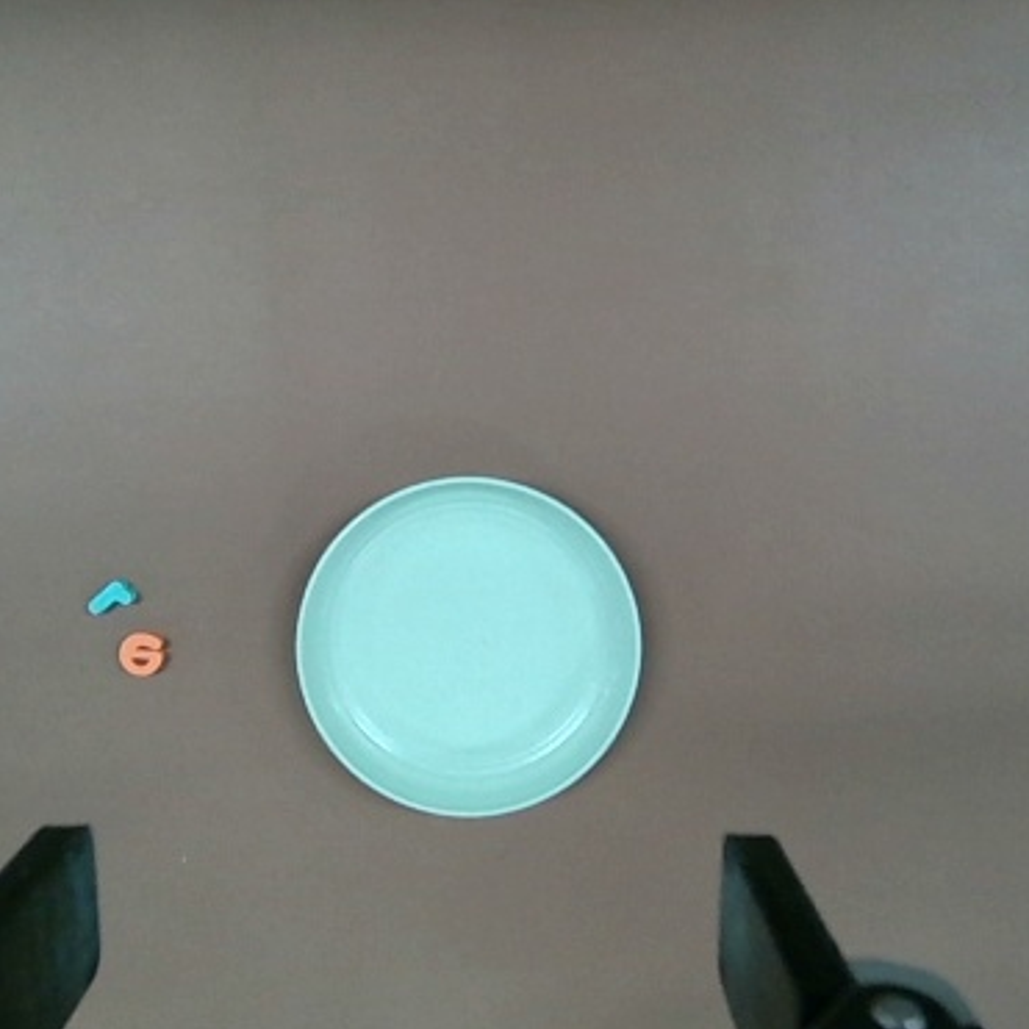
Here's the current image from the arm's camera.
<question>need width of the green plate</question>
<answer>198 mm</answer>
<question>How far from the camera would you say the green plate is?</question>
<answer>It's 638 mm away.</answer>
